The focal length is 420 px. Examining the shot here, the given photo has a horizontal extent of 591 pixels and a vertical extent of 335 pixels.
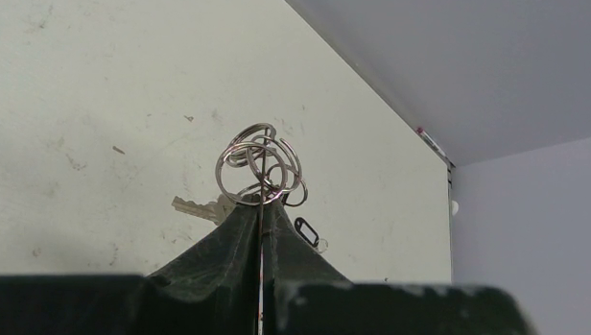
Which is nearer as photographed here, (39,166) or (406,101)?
(39,166)

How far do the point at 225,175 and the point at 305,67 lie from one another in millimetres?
248

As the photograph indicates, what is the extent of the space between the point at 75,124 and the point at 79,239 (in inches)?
3.87

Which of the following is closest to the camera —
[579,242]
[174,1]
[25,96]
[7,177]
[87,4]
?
[7,177]

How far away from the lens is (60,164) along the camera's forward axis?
332 mm

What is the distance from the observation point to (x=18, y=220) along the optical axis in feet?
0.98

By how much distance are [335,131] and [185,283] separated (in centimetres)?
59.5

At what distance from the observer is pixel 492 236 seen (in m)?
0.91

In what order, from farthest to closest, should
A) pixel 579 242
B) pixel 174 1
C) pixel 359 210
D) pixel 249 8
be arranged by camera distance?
pixel 579 242
pixel 359 210
pixel 249 8
pixel 174 1

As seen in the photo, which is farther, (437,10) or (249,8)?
(437,10)

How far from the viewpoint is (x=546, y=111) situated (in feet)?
2.71

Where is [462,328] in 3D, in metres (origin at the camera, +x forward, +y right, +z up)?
(0.032, 0.012, -0.012)

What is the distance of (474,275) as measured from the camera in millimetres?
908

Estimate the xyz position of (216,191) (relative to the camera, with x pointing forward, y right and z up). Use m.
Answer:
(0.450, -0.087, -0.026)

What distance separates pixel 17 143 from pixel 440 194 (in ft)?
2.64

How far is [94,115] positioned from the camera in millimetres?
363

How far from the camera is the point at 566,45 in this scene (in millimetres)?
681

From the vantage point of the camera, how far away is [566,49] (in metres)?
0.69

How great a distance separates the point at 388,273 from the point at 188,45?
462 mm

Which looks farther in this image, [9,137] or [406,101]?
[406,101]

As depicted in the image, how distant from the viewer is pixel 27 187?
1.013 ft

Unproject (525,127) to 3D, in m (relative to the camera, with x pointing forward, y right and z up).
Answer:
(0.879, 0.477, 0.084)

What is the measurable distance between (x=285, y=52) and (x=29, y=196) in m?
0.40
